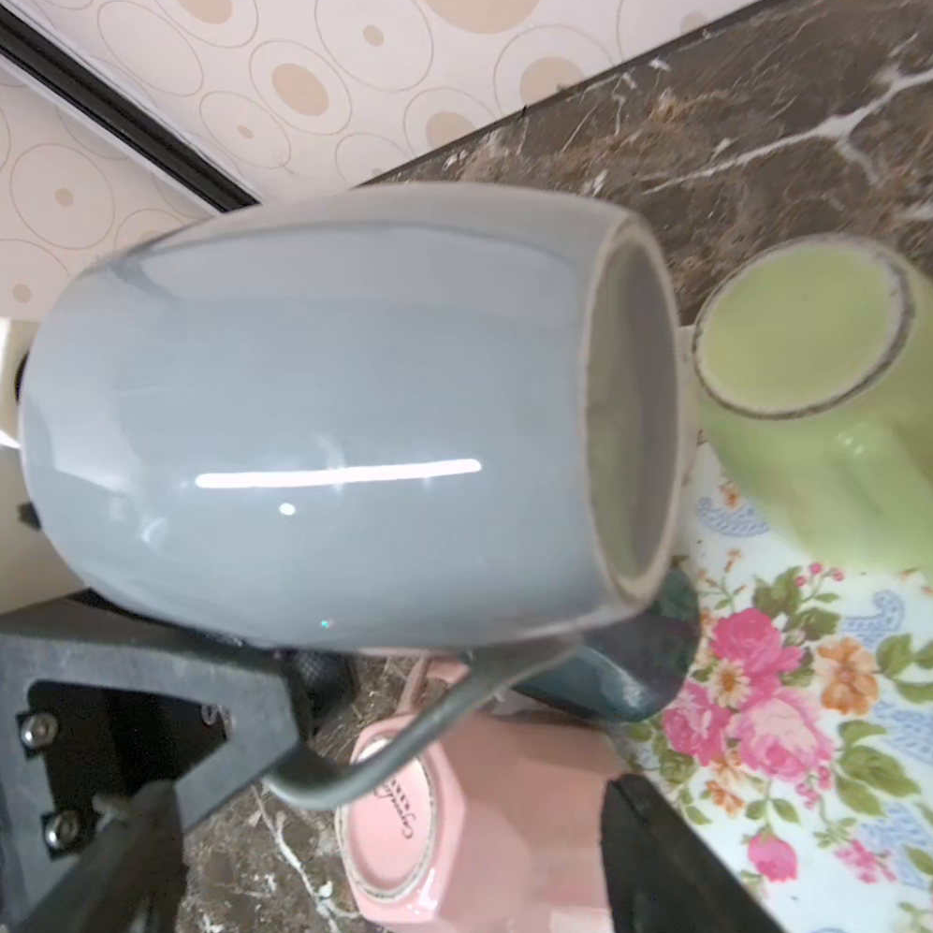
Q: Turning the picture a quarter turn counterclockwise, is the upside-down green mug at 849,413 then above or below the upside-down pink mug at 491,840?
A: above
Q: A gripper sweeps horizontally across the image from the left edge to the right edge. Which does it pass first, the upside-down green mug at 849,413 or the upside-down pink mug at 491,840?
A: the upside-down pink mug
